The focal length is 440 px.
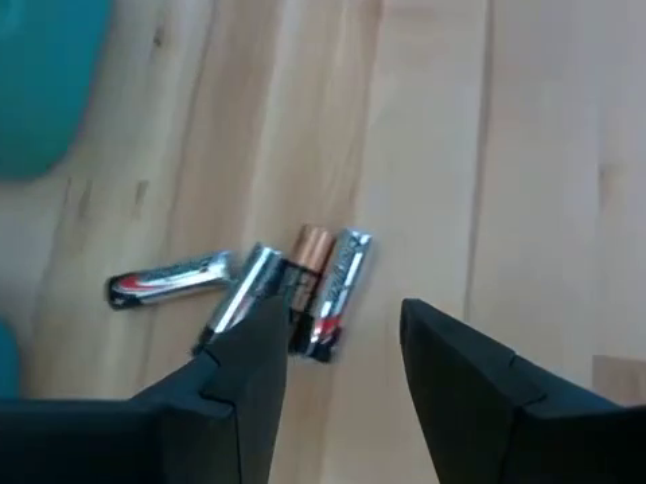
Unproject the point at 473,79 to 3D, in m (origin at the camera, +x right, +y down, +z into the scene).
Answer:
(0.060, -0.065, 0.176)

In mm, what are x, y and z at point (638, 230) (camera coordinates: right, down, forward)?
(111, -4, 156)

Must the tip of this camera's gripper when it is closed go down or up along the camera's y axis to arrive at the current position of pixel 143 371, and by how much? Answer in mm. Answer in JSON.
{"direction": "down", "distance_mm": 31}

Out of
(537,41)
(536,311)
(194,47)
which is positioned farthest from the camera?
(194,47)

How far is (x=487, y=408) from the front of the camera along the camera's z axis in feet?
0.216

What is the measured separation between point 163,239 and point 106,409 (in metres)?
0.152

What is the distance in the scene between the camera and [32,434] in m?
0.034

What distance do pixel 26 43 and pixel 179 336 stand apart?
0.392 ft

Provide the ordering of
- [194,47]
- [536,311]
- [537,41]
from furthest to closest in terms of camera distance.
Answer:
1. [194,47]
2. [537,41]
3. [536,311]

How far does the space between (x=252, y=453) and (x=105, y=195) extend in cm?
15.6

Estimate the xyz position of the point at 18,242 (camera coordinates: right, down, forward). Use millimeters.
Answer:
(-136, 0, 188)

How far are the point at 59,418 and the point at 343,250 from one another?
12.5cm

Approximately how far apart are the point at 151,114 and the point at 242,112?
0.141 feet

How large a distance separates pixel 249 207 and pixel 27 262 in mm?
103

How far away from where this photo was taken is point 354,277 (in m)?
0.155

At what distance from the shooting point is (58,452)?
3.5 centimetres

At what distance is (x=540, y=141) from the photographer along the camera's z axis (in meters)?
0.167

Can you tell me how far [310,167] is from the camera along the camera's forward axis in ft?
0.583

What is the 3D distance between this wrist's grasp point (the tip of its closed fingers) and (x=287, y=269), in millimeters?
53

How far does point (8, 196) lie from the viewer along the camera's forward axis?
0.193 metres

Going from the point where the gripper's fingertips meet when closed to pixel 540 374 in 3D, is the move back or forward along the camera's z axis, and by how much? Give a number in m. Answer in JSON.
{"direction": "back", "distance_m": 0.041}

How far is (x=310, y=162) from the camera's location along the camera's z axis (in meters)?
0.178

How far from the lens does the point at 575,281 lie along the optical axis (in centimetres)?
15.5

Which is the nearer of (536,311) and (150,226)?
(536,311)

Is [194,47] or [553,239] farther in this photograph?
[194,47]

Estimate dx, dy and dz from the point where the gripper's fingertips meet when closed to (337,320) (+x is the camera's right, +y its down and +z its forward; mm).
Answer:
(-1, 7, 42)

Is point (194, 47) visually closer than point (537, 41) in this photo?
No
